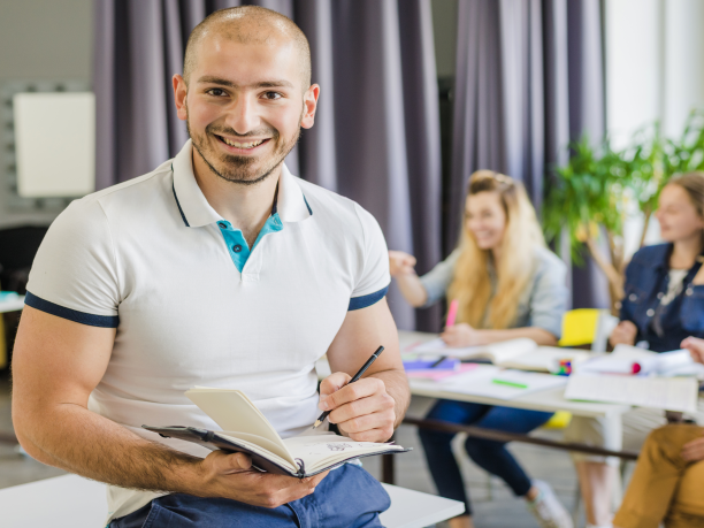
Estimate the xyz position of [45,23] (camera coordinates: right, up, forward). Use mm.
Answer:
(-2328, 1828, 6331)

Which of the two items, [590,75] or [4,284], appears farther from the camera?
[4,284]

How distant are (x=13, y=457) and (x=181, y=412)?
9.22ft

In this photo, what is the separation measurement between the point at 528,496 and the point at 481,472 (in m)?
0.88

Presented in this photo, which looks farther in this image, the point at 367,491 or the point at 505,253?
the point at 505,253

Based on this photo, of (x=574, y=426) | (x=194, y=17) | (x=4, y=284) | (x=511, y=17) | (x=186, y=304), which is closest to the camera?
(x=186, y=304)

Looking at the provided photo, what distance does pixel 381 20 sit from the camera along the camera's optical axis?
3.93 m

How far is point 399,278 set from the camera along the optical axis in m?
3.25

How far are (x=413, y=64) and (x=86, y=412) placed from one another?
10.7 feet

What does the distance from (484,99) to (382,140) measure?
67 centimetres

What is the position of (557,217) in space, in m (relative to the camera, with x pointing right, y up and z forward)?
(1.03, 0.23, 4.09)

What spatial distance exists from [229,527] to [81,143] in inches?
223

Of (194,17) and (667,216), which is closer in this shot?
(667,216)

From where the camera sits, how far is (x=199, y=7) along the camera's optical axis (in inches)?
136

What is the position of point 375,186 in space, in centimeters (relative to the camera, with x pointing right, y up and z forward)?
(12, 38, 401)

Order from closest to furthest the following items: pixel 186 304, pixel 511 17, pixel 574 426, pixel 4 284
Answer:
1. pixel 186 304
2. pixel 574 426
3. pixel 511 17
4. pixel 4 284

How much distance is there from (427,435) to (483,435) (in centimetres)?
28

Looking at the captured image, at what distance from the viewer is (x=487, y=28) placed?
4.25m

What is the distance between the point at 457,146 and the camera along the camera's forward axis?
4345 mm

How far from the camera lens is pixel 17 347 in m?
1.27

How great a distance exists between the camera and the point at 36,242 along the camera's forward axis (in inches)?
220

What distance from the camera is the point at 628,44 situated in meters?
4.38

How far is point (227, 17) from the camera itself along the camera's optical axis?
1364mm
